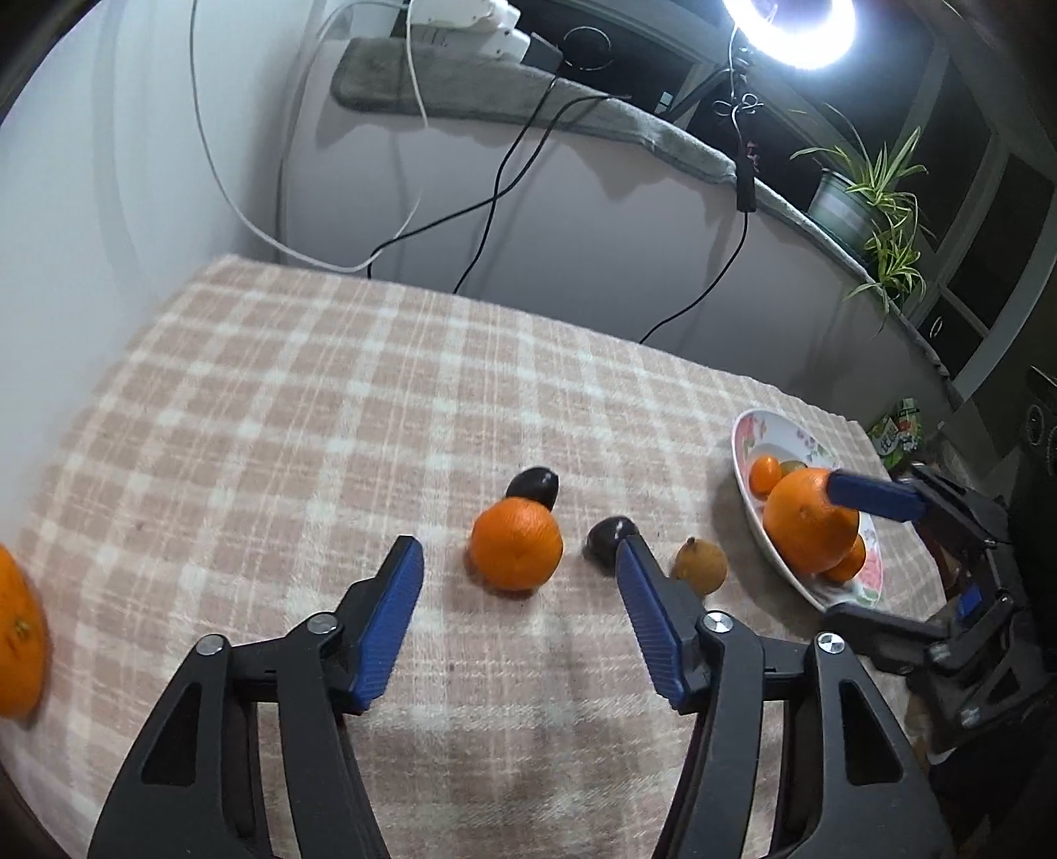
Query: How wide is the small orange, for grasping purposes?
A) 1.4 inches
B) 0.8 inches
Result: A
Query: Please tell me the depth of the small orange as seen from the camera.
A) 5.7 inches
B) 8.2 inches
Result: A
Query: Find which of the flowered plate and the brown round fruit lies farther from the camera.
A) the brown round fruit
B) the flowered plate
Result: B
